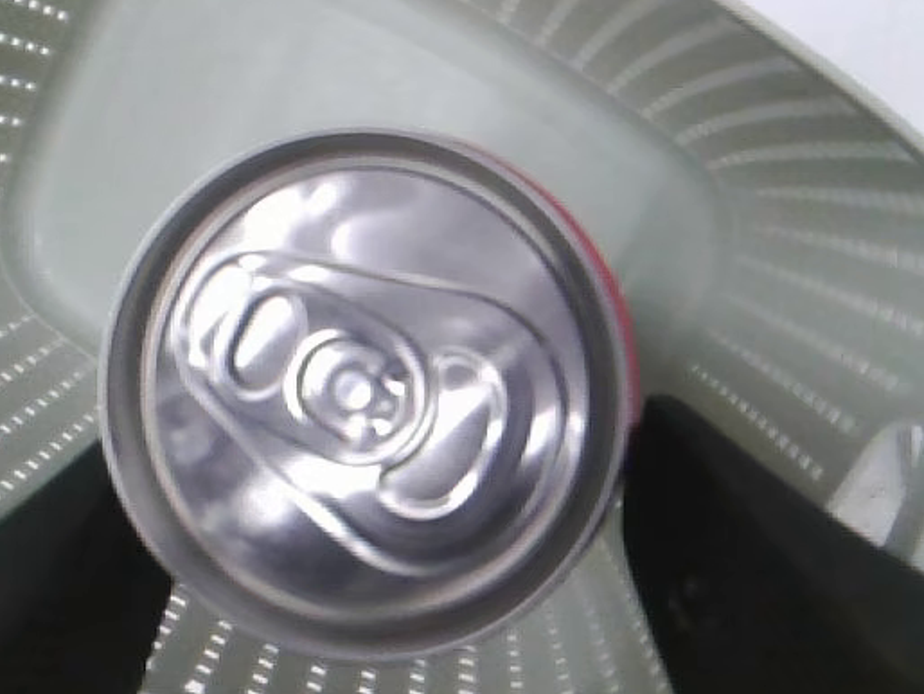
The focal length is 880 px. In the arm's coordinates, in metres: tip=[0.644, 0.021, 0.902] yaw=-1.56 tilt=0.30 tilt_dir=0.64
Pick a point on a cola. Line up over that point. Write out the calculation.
Cola: at (365, 398)
Going straight down, the gripper lands at: (405, 477)
Offset right in the image ≈ -0.001 m
Offset up in the image ≈ 0.019 m
Image right, in the arm's axes = (cos(yaw), sin(yaw)) = (cos(-1.56), sin(-1.56)) = (0.011, -1.000)
Image up, in the arm's axes = (-sin(yaw), cos(yaw)) = (1.000, 0.011)
Move = offset right * image right + offset up * image up = -0.001 * (0.011, -1.000) + 0.019 * (1.000, 0.011) = (0.019, 0.001) m
New position = tip + move = (0.644, 0.021) + (0.019, 0.001) = (0.663, 0.022) m
Distance to move = sqrt(0.019^2 + 0.001^2) = 0.019 m
Lined up to begin with (within 0.02 m)? 0.019 < 0.02, so yes
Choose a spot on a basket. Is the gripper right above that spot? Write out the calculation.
Basket: at (770, 254)
Going straight down, the gripper lands at: (405, 477)
Offset right in the image ≈ 0.068 m
Offset up in the image ≈ 0.019 m
Image right, in the arm's axes = (cos(yaw), sin(yaw)) = (cos(-1.56), sin(-1.56)) = (0.011, -1.000)
Image up, in the arm's axes = (-sin(yaw), cos(yaw)) = (1.000, 0.011)
Move = offset right * image right + offset up * image up = 0.068 * (0.011, -1.000) + 0.019 * (1.000, 0.011) = (0.020, -0.068) m
New position = tip + move = (0.644, 0.021) + (0.020, -0.068) = (0.664, -0.047) m
Distance to move = sqrt(0.020^2 + (-0.068)^2) = 0.071 m
Lined up (within 0.02 m)? 0.071 >= 0.02, so no
